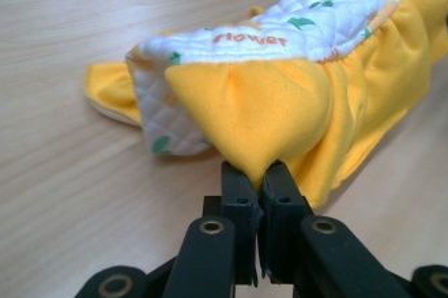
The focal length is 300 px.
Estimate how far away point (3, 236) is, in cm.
14.7
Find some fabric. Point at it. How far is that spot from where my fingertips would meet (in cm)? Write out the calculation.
Where the fingertips would meet: pixel (245, 183), depth ≈ 11.4 cm
Fabric: pixel (288, 86), depth ≈ 10.5 cm
Forward = object depth − fingertip depth = 10.5 − 11.4 = -0.9 cm
Right of the fingertips ≈ 1.4 cm
Down from the fingertips ≈ -3.5 cm
Straight-line distance = √(forward² + right² + down²) = √((-0.9)² + 1.4² + (-3.5)²) = 3.9 cm
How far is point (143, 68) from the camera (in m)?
0.131
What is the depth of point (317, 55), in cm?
14.2
